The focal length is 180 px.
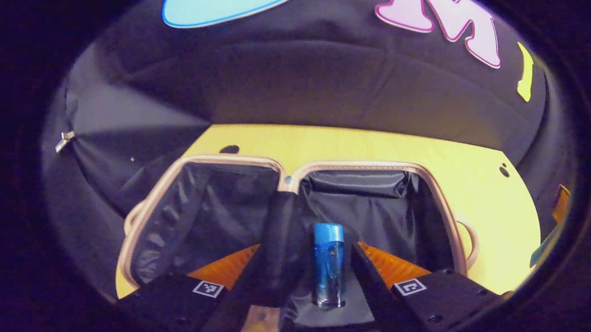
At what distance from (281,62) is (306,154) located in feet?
0.75

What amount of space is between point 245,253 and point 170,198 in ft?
0.73

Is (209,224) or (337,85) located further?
(337,85)

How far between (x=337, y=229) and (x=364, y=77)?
30.9 cm

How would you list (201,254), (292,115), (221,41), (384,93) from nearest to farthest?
1. (201,254)
2. (221,41)
3. (384,93)
4. (292,115)

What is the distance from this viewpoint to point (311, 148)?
406 mm

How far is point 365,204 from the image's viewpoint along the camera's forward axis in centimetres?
27.3

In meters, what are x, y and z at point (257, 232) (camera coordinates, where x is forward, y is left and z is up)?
(0.210, 0.049, -0.097)

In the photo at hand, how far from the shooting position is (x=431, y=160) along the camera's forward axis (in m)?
0.35

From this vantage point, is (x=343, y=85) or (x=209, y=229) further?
(x=343, y=85)

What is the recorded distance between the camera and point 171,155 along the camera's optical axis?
0.51 metres

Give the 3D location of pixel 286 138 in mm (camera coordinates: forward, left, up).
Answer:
(439, 23, 79)

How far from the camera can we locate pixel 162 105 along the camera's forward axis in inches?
15.51

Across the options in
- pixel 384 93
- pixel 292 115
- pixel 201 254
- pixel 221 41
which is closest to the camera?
pixel 201 254

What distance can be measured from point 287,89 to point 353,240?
342mm

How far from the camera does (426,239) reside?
185mm

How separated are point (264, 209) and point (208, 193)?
10.4cm

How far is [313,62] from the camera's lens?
10.91 inches

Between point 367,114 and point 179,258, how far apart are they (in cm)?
47.4

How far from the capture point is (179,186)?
273 mm

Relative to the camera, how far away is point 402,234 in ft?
0.71

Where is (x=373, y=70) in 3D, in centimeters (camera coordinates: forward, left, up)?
(26.8, -14.4, 20.7)

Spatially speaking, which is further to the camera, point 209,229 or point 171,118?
point 171,118
